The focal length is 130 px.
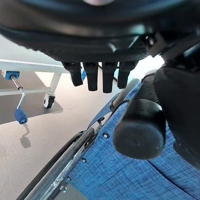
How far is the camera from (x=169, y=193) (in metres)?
0.22

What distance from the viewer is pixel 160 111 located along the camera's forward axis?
75 mm

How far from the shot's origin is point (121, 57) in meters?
0.08

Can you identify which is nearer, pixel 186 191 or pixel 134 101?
pixel 134 101

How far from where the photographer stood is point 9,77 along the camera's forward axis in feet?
1.71

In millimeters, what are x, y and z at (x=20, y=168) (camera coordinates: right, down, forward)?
(-344, 300, 549)

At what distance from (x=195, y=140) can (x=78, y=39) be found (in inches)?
3.03

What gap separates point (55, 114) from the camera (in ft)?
2.92

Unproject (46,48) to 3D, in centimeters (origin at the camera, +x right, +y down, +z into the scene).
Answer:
(-2.7, -2.6, 6.6)

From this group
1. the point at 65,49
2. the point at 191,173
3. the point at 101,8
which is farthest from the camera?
the point at 191,173

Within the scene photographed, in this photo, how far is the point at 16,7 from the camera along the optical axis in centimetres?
4.7

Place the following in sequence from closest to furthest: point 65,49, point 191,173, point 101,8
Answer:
point 101,8, point 65,49, point 191,173

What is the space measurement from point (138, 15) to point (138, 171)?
26.8 cm

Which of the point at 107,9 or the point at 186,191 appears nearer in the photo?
the point at 107,9

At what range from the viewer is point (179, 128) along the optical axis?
0.220 ft

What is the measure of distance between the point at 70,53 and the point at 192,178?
253 mm

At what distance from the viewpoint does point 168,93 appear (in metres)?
0.06

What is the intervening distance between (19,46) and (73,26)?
505mm

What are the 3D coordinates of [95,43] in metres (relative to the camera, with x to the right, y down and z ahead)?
(-0.002, -0.027, 0.062)

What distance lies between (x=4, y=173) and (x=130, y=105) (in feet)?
2.16

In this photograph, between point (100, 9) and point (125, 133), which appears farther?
point (125, 133)

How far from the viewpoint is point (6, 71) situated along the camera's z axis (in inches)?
19.64

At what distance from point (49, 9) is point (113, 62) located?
2.53 inches
